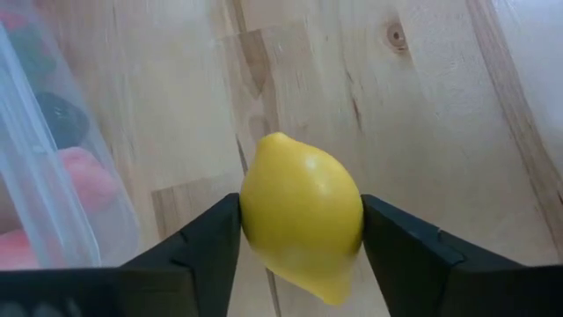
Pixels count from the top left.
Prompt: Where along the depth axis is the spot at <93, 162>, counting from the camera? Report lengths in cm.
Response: 12.8 centimetres or so.

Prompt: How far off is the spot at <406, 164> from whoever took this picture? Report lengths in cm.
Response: Close to 12.6 centimetres.

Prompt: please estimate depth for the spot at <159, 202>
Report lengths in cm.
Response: It's roughly 12.8 centimetres from the lens.

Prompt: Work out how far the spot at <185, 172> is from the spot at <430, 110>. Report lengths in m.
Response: Looks like 0.115 metres.

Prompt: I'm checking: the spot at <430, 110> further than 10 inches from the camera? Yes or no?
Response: no

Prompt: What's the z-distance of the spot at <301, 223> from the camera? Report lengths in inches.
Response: It's roughly 3.4 inches from the lens.

